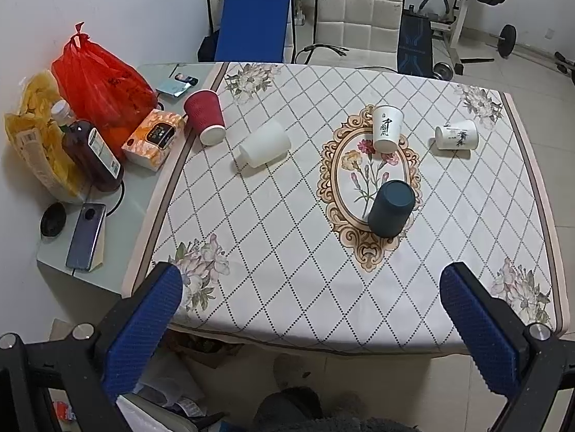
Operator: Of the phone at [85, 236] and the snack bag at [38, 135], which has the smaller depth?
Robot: the snack bag
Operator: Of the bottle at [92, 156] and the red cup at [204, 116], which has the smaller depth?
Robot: the bottle
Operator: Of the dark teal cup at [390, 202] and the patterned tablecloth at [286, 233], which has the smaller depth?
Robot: the dark teal cup
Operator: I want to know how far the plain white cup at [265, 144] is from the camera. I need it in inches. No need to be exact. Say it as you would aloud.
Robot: twenty-five inches
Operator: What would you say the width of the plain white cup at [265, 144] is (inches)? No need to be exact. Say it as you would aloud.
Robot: three inches
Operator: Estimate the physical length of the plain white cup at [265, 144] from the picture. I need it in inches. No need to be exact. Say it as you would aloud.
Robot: four inches
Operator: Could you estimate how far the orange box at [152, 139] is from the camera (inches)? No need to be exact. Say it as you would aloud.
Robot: twenty-five inches
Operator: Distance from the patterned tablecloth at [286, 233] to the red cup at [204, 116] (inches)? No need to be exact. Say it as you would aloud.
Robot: twelve inches
